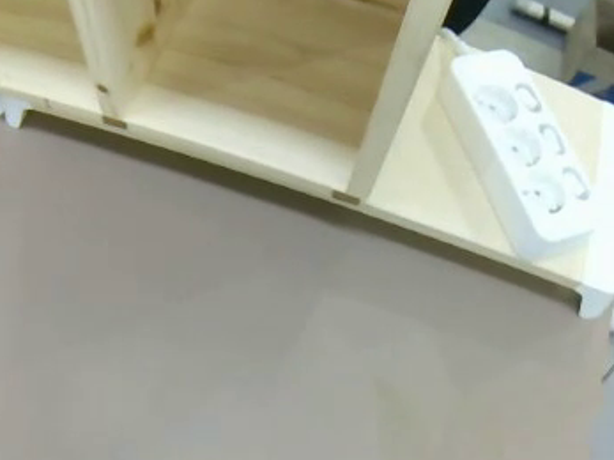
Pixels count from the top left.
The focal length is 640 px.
1. depth from camera for point (597, 397)
Give it in millimeters.
502
2. Camera distance of point (45, 227)? Give it in millimeters.
515
3. What's the distance from my viewpoint to point (319, 432)? Give it in millimeters.
468
4. Looking at this photo, what's the depth of point (29, 402)? Give it in millimeters.
454
5. Using depth, how far is point (597, 397) from point (61, 245)? Give it in millimeters.
473
6. What depth would a depth sensor at the camera report for point (266, 138)? Give it in millimeters.
486
7. Depth estimate for point (61, 245), please. Give it in millimeters.
510
